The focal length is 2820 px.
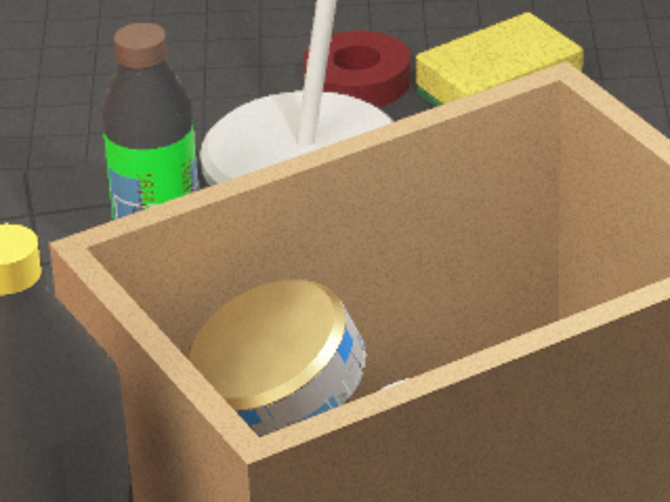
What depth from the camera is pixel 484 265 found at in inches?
59.06

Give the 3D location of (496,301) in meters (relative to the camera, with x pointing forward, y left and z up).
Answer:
(1.518, -0.087, -0.027)

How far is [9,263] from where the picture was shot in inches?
46.78

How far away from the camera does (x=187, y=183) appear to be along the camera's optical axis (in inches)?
66.46

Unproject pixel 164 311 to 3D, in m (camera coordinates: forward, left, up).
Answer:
(1.401, 0.085, -0.030)

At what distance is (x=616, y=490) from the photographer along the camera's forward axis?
1350 millimetres

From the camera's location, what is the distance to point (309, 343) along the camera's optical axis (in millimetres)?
1340

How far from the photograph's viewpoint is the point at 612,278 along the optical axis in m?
1.482

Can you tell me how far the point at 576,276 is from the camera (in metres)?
1.516

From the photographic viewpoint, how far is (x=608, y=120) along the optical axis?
143.2 cm

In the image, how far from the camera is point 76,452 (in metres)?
1.220

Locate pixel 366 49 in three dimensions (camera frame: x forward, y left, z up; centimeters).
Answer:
(189.2, -2.1, 13.5)
